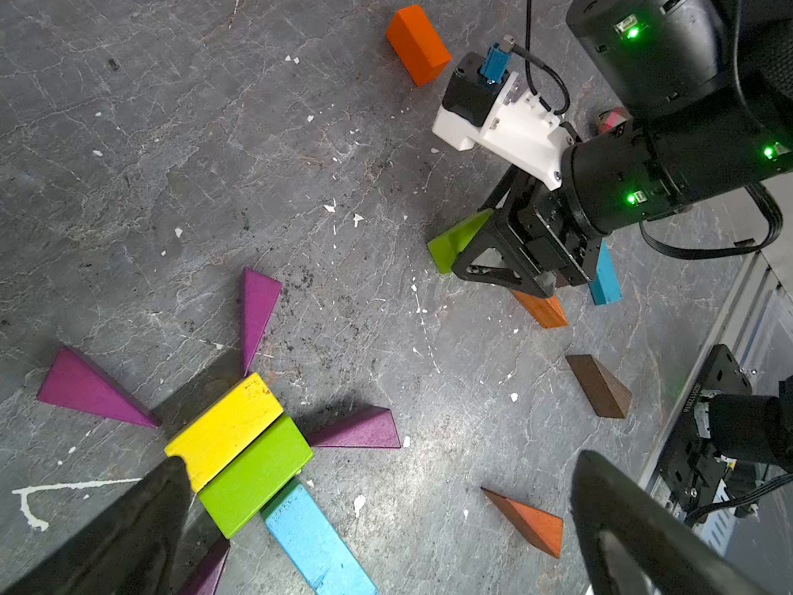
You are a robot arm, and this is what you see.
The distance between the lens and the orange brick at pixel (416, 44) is 35.6 centimeters.
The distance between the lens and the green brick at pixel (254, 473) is 22.1 centimeters.
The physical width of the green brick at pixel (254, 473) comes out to 3.0 centimeters.
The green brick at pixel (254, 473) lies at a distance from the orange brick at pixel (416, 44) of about 34.6 centimeters.
